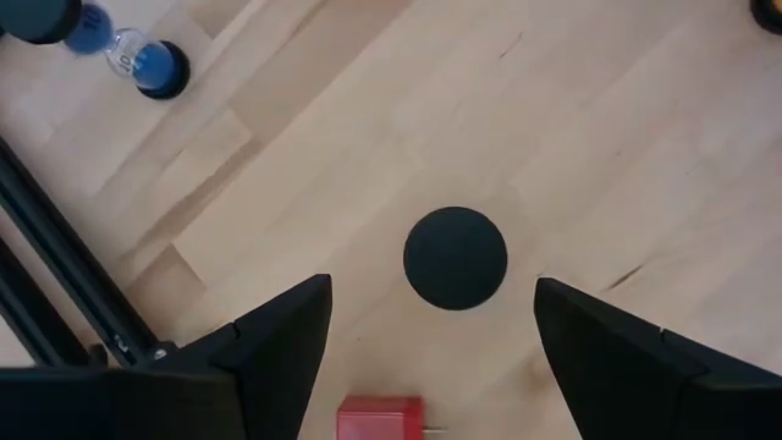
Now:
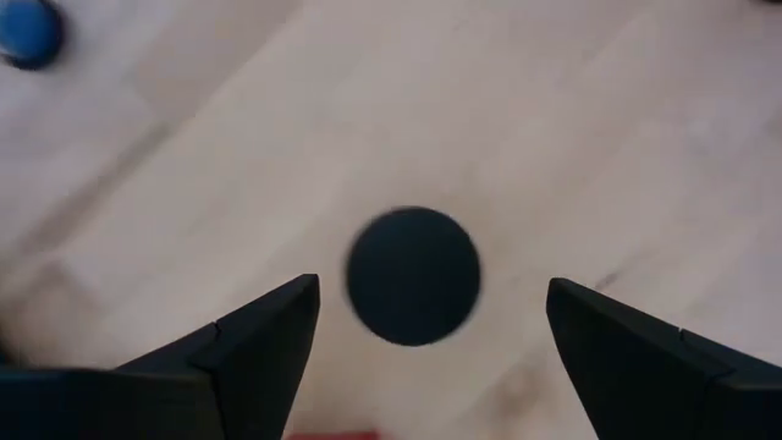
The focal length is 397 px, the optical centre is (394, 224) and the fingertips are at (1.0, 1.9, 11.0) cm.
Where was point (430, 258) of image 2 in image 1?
[468, 246]
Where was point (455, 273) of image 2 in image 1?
[486, 260]
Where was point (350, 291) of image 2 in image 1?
[406, 271]
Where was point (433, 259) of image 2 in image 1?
[469, 247]
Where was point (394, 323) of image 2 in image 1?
[441, 297]
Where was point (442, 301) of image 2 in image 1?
[477, 280]
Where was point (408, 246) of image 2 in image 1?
[451, 236]
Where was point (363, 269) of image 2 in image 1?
[416, 255]
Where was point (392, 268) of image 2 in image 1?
[439, 253]
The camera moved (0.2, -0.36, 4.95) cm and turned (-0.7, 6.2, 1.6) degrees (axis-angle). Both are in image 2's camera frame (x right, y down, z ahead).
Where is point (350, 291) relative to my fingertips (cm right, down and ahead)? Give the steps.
In image 1: (406, 271)
Lens distortion: small
With the camera's turn undone = (406, 271) rotated by (0.7, -6.2, -1.6) degrees = (364, 266)
Parallax in y = 266 - 291 = -25 px
Pixels from centre = 266 - 224 = 42 px
Depth = (focal length * move down - pixels from centre * move ahead) / parallax = (397 * (-0.36) - 42 * 4.95) / (-25) = (-142.92 - 207.9) / (-25) = -350.82 / (-25) = 14.0 cm
Right of the camera = (x - centre x) * depth / focal length = (350 - 394) * 14.0 / 397 = -1.6 cm
Down from the camera = (y - centre y) * depth / focal length = (291 - 224) * 14.0 / 397 = 2.4 cm
From the fingertips = (right, down, depth) - fingertips = (-1.6, 2.4, 14.0) - (1.0, 1.9, 11.0) = (-2.6, 0.5, 3.0) cm
Between the fingers? no
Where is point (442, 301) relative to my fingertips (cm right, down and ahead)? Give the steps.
In image 1: (477, 280)
Lens distortion: small
With the camera's turn undone = (477, 280) rotated by (0.7, -6.2, -1.6) degrees = (434, 272)
Parallax in y = 272 - 301 = -29 px
Pixels from centre = 272 - 224 = 48 px
Depth = (focal length * move down - pixels from centre * move ahead) / parallax = (397 * (-0.36) - 48 * 4.95) / (-29) = (-142.92 - 237.6) / (-29) = -380.52 / (-29) = 13.1 cm
Right of the camera = (x - centre x) * depth / focal length = (442 - 394) * 13.1 / 397 = 1.6 cm
Down from the camera = (y - centre y) * depth / focal length = (301 - 224) * 13.1 / 397 = 2.5 cm
From the fingertips = (right, down, depth) - fingertips = (1.6, 2.5, 13.1) - (1.0, 1.9, 11.0) = (0.6, 0.6, 2.1) cm
Between the fingers? no
